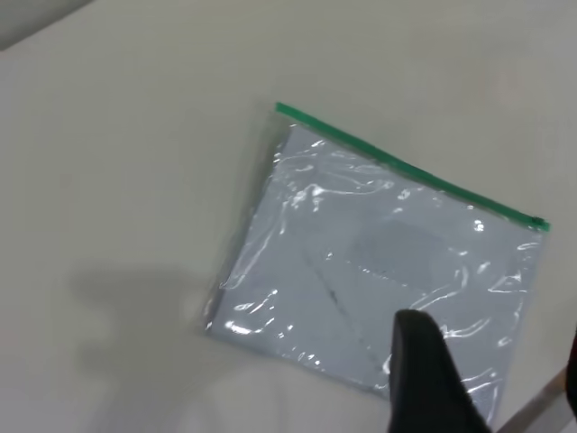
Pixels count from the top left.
The estimated depth of point (104, 309) from the camera is 19 inches.
The estimated depth of point (480, 74) from the camera is 22 inches.
The estimated depth of point (141, 78) from the camera is 19 inches.
The estimated depth of point (52, 225) from the camera is 18 inches.
The estimated depth of point (321, 91) from the camera is 21 inches.
The estimated depth of point (69, 373) from the camera is 18 inches.
The 3D distance between point (480, 74) and point (321, 91) comes to 7 inches.
Along the camera's viewing axis, point (391, 105) is 21 inches out.
